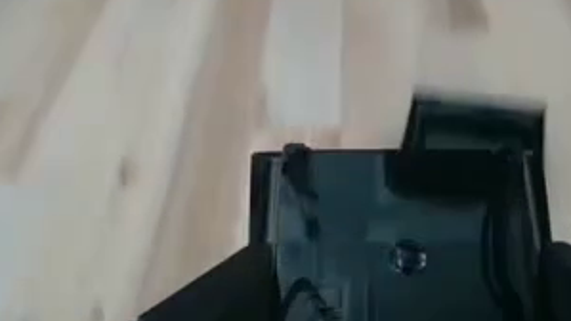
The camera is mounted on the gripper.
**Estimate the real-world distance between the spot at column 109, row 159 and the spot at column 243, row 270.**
Around 23.2 cm, point to point.

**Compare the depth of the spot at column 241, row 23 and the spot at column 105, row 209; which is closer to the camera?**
The spot at column 105, row 209.

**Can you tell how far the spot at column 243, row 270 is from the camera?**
About 9.4 cm from the camera.

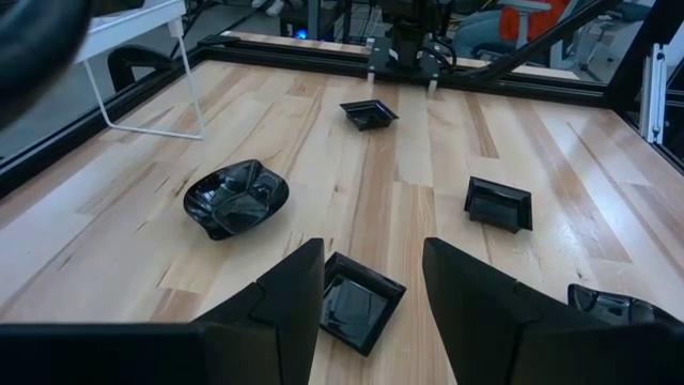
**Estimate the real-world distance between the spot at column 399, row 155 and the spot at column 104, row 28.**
Around 30.7 cm, point to point.

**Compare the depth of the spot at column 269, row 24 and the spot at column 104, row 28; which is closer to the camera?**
The spot at column 104, row 28.

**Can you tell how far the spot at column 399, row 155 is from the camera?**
About 42.5 cm from the camera.

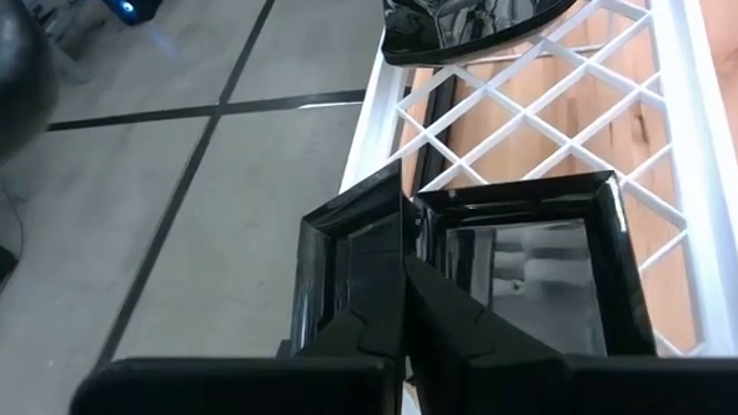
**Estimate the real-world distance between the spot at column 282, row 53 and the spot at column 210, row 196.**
Around 82.9 cm, point to point.

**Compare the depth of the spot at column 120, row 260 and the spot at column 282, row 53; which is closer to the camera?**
The spot at column 120, row 260.

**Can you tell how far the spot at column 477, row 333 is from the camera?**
About 6.5 cm from the camera.

